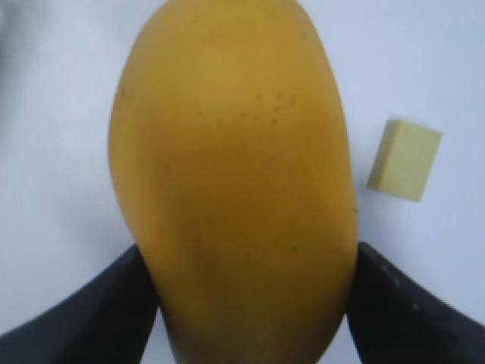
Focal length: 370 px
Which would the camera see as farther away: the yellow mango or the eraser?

The eraser

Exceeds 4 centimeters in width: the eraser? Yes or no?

No

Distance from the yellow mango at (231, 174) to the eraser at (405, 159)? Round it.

~11 centimeters

